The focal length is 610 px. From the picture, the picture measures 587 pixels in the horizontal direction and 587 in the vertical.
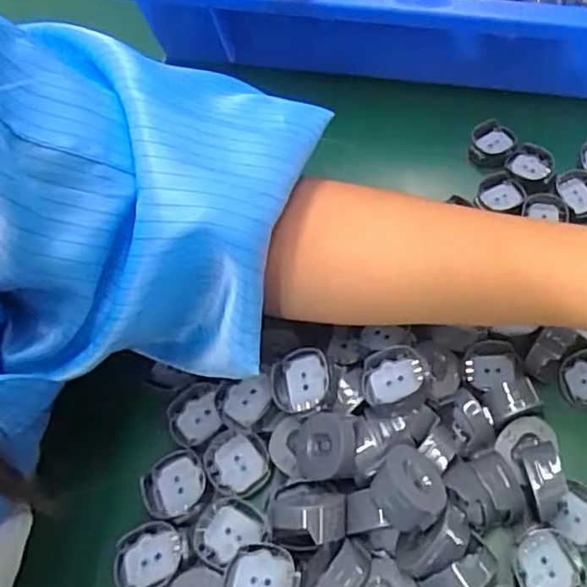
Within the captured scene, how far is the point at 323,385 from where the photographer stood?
0.27 m

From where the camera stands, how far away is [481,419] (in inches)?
10.11

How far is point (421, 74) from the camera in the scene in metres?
0.37

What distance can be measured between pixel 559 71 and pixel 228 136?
0.22 meters

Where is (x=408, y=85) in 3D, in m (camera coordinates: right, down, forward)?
(0.075, -0.136, 0.380)

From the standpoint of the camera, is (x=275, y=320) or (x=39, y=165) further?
(x=275, y=320)

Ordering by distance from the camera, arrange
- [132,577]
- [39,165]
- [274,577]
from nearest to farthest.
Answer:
[39,165] < [274,577] < [132,577]

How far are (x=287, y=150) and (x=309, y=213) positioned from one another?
0.03 metres

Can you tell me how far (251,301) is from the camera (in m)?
0.23

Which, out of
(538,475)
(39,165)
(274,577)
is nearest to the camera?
(39,165)

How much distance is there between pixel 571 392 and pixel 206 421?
0.17 meters

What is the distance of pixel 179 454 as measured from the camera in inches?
11.67

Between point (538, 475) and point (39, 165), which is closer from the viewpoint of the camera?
point (39, 165)

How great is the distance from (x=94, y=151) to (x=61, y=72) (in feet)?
0.09

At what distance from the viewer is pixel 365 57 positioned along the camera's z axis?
0.37m

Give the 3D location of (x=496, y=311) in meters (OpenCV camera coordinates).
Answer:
(0.082, 0.007, 0.235)

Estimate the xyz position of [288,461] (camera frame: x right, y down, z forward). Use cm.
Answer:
(0.1, 6.9, 27.5)

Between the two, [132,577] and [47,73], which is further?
[132,577]

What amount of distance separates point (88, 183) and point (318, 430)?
12.6 centimetres

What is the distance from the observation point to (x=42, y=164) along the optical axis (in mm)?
198

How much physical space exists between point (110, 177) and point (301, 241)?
72 mm

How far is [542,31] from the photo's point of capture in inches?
11.64

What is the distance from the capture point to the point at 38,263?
202 mm
